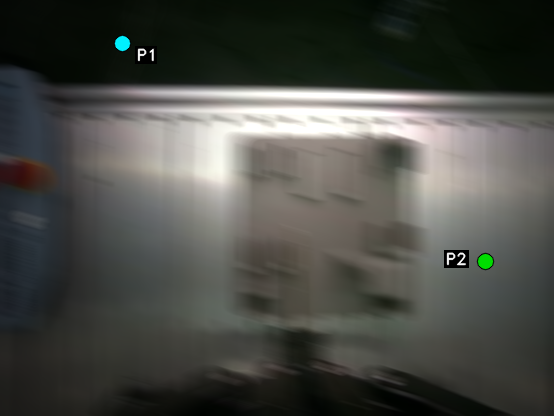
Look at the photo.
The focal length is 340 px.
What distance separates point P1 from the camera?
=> 49.5 inches.
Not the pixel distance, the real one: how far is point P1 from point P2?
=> 53.6 inches.
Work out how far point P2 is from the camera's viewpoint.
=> 16.6 inches.
